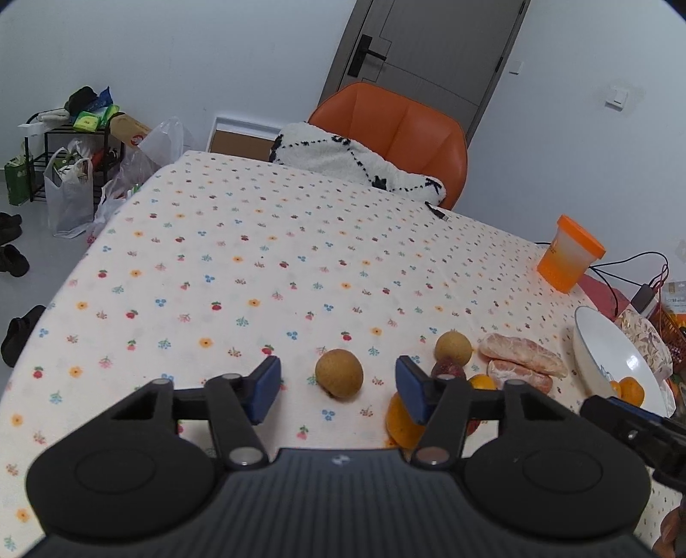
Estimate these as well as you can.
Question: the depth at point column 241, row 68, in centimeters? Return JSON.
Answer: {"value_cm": 119.8}

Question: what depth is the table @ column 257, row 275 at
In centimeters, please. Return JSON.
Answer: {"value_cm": 22.9}

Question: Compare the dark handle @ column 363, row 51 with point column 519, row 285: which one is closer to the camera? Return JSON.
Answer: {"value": "point column 519, row 285"}

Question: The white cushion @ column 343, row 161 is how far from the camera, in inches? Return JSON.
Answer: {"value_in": 29.6}

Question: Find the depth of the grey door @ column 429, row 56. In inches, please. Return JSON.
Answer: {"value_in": 49.2}

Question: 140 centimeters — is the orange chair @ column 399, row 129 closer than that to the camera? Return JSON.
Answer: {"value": true}

